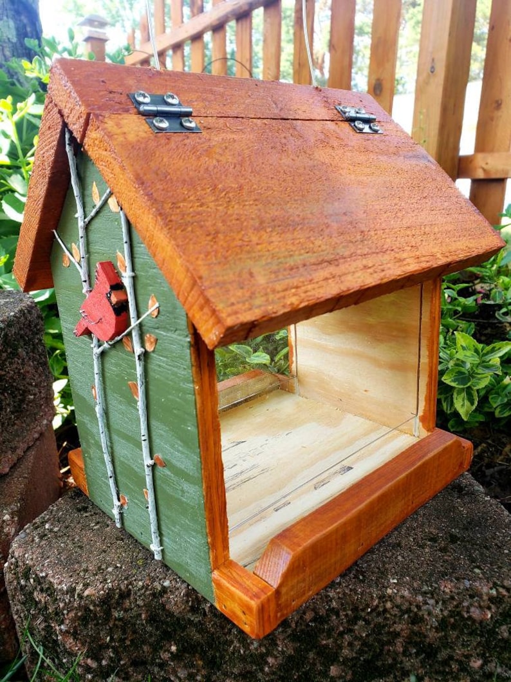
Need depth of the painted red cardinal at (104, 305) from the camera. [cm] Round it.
roughly 38 cm
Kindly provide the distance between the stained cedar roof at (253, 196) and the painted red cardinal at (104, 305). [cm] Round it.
roughly 10 cm
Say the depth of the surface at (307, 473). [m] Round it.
roughly 0.49 m
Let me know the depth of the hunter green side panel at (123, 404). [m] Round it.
roughly 0.41 m
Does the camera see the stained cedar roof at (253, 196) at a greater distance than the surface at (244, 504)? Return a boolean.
false
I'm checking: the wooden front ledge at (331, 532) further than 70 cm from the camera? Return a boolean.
false
